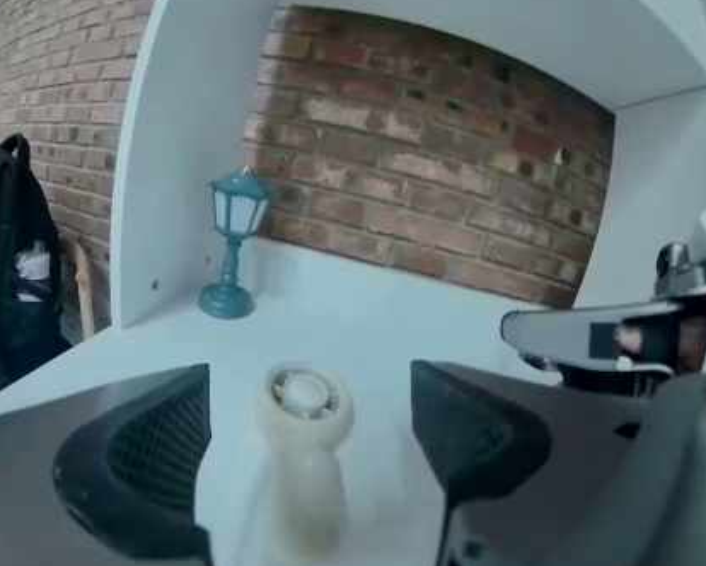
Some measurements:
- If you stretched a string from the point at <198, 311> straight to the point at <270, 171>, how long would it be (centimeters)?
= 29.6
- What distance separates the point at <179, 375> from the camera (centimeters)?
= 7.6
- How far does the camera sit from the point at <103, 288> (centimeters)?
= 52.2
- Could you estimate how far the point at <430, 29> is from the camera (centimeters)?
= 35.9
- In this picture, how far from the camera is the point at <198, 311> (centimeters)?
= 30.9
